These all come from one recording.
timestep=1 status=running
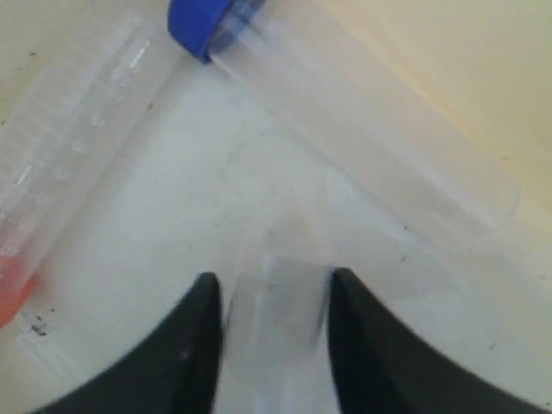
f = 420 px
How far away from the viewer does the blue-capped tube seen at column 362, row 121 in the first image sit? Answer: ~130 millimeters
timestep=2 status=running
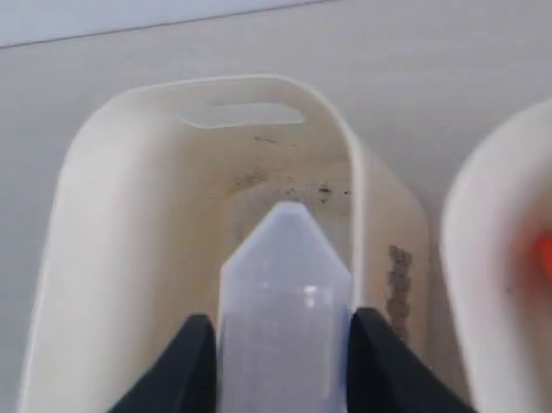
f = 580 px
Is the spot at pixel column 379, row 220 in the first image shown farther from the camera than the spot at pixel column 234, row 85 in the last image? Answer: No
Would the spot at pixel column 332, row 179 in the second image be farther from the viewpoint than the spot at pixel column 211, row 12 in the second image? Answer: No
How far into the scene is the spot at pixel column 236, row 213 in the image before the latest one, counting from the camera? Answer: ~137 millimeters
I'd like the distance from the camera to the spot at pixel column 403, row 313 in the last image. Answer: ~287 millimeters
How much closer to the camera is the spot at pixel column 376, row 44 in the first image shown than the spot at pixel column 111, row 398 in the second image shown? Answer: 222 millimeters
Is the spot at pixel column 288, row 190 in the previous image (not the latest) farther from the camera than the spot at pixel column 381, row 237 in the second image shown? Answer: No
